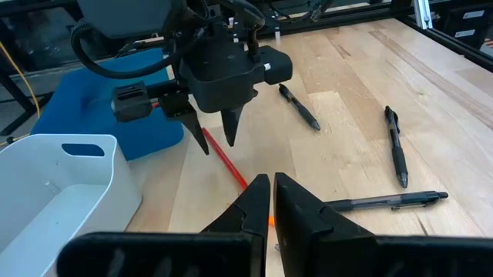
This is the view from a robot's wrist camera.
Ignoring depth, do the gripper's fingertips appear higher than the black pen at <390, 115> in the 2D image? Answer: No.
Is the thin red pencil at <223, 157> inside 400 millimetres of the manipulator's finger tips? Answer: yes
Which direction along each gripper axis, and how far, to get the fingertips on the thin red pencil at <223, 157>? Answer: You'd move 43 millimetres to the left, 74 millimetres down and 199 millimetres forward.
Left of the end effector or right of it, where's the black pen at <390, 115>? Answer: I'd say right.
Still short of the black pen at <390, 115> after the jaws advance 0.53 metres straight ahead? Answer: no
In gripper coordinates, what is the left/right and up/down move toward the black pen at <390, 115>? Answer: The alignment correction needed for the black pen at <390, 115> in the tool frame is 176 millimetres to the right and 25 millimetres down.
